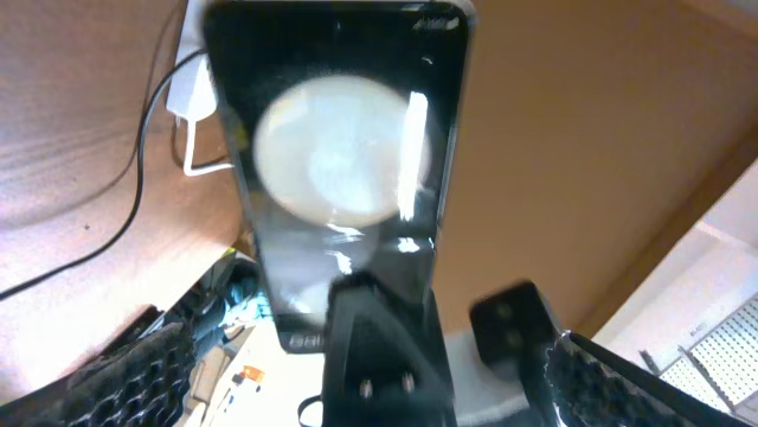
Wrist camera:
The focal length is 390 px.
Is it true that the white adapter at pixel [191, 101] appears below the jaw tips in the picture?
no
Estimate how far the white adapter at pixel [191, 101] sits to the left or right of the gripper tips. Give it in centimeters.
18.3 cm left
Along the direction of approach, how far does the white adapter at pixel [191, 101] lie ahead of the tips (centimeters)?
31.0 cm
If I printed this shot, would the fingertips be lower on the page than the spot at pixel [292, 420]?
no
